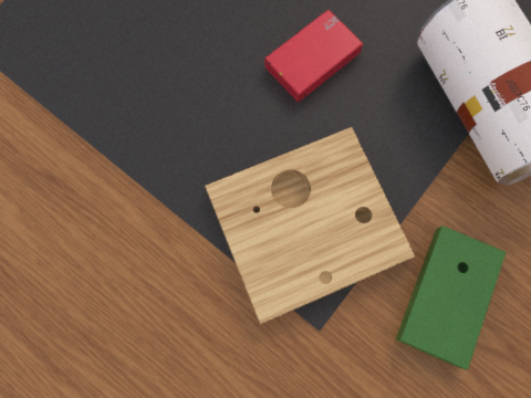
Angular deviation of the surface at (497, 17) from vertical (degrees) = 90 degrees
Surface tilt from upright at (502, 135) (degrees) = 31 degrees
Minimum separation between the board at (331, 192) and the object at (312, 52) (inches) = 1.5 in
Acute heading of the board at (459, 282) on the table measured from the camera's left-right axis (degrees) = 66 degrees
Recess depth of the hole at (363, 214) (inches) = 0.5 in
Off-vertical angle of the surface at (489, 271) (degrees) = 90 degrees
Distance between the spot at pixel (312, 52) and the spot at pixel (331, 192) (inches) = 4.2 in
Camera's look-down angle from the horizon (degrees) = 76 degrees
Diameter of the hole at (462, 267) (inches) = 0.3 in
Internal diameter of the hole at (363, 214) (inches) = 0.5 in
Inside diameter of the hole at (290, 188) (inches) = 1.1 in
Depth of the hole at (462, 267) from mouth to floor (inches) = 0.4 in
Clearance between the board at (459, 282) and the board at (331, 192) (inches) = 0.4 in
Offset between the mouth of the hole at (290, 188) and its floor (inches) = 0.5 in
